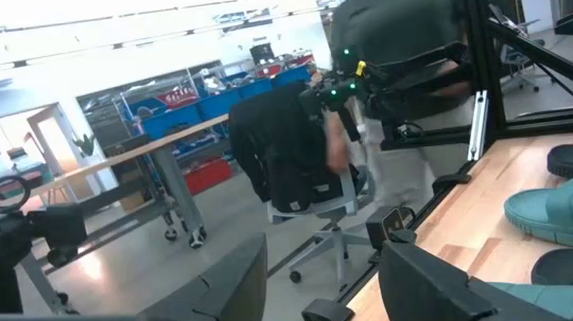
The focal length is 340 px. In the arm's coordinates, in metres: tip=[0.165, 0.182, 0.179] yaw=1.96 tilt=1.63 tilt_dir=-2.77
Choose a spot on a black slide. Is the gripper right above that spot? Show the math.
Black slide: pixel (568, 267)
Going straight down, the gripper lands: below the image
Gap right in the image ~ 0.218 m
Gap up in the image ~ 0.197 m
Image right, in the arm's axes = (cos(yaw), sin(yaw)) = (cos(1.96), sin(1.96)) = (-0.379, 0.925)
Image up, in the arm's axes = (-sin(yaw), cos(yaw)) = (-0.925, -0.379)
Move = gap right * image right + gap up * image up = 0.218 * (-0.379, 0.925) + 0.197 * (-0.925, -0.379) = (-0.265, 0.127) m
Goal = tip + move = (0.165, 0.182) + (-0.265, 0.127) = (-0.100, 0.309) m
Distance to move = sqrt((-0.265)**2 + 0.127**2) = 0.294 m
Lined up (within 0.02 m)? 0.294 >= 0.02, so no
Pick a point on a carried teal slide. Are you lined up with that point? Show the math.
Carried teal slide: pixel (572, 215)
Going straight down, the gripper lands: below the image
Gap right in the image ~ 0.245 m
Gap up in the image ~ 0.224 m
Image right, in the arm's axes = (cos(yaw), sin(yaw)) = (cos(1.96), sin(1.96)) = (-0.379, 0.925)
Image up, in the arm's axes = (-sin(yaw), cos(yaw)) = (-0.925, -0.379)
Move = gap right * image right + gap up * image up = 0.245 * (-0.379, 0.925) + 0.224 * (-0.925, -0.379) = (-0.300, 0.142) m
Goal = tip + move = (0.165, 0.182) + (-0.300, 0.142) = (-0.135, 0.324) m
Distance to move = sqrt((-0.300)**2 + 0.142**2) = 0.332 m
Lined up (within 0.02 m)? 0.332 >= 0.02, so no
